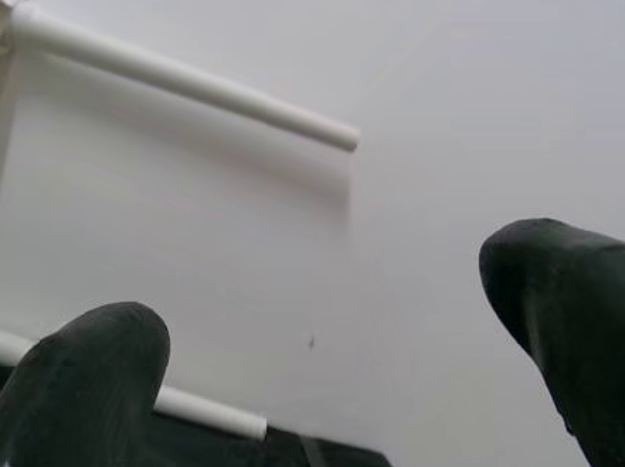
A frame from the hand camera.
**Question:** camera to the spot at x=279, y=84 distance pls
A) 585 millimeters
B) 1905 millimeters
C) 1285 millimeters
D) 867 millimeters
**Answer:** A

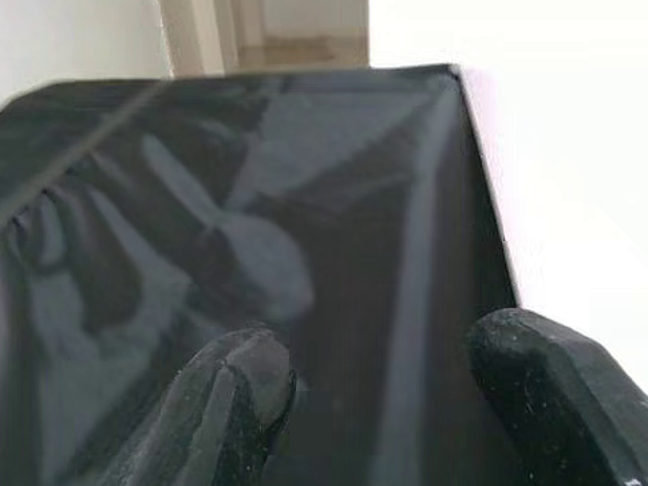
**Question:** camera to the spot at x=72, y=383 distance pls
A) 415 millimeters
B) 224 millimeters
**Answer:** B

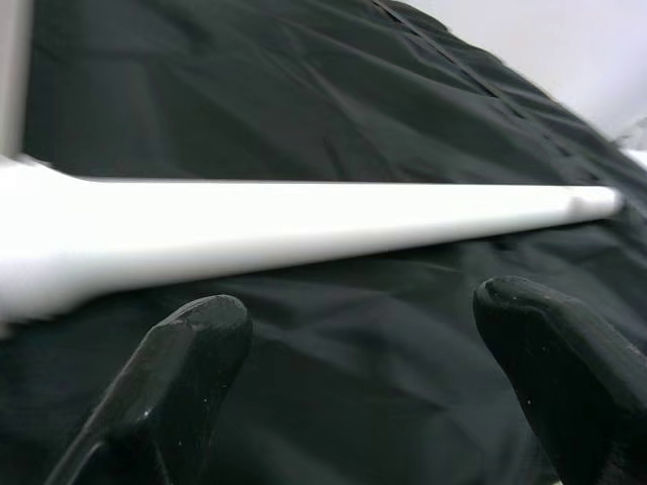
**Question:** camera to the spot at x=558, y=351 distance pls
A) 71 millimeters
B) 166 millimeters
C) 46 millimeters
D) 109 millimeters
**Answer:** A

